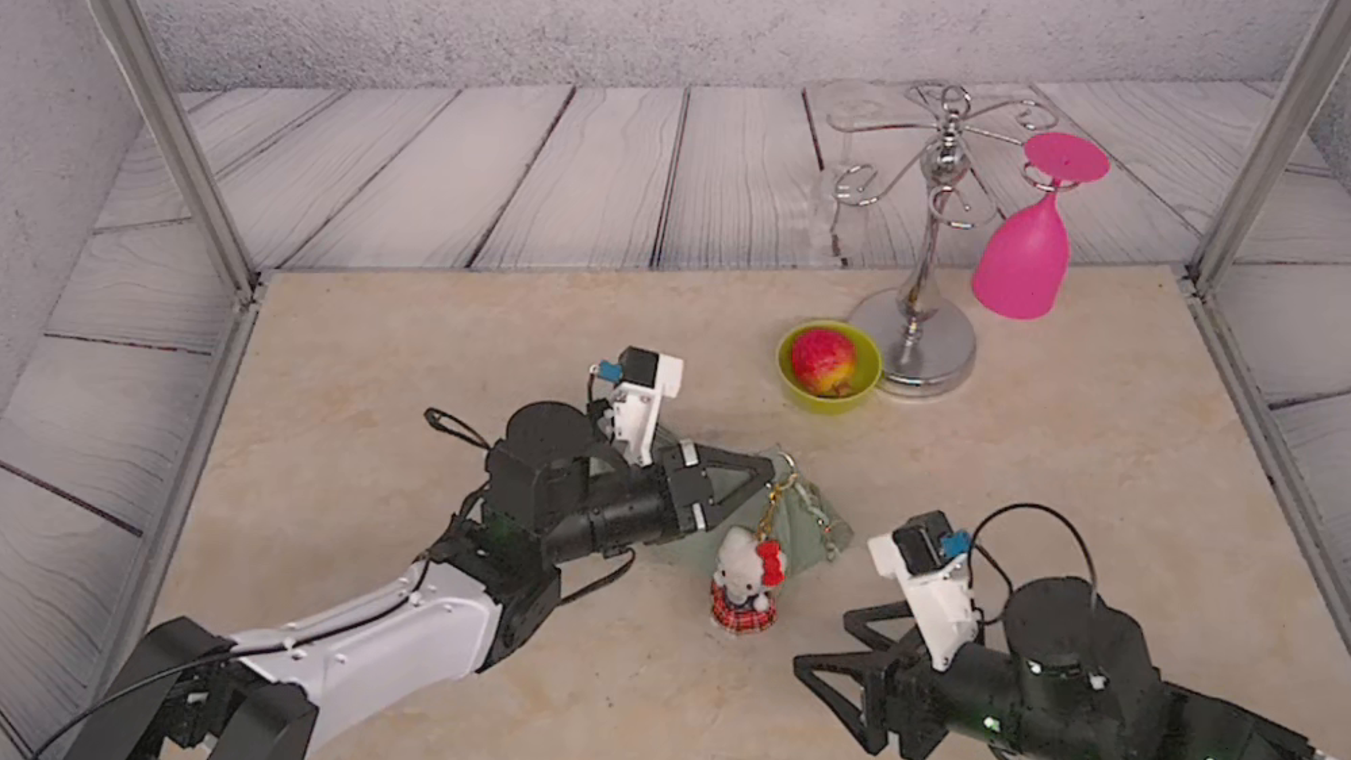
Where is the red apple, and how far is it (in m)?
(824, 359), 1.077 m
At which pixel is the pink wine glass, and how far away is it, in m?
(1018, 268), 0.991 m
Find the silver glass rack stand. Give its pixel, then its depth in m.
(917, 340), 1.146 m
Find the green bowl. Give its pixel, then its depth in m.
(829, 368), 1.068 m
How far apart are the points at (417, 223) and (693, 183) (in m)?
0.333
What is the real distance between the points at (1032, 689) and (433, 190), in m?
0.855
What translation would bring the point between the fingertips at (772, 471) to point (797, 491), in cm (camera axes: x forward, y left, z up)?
1.6, -2.1, -1.8
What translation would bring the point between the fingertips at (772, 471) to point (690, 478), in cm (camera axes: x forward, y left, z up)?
-4.3, 6.5, 0.0
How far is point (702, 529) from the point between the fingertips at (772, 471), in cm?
8.4
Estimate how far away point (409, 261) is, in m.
1.273
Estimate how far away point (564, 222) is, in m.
1.216
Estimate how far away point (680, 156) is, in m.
1.146
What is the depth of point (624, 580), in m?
0.762
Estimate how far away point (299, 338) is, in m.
1.186
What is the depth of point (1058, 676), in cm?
55.1
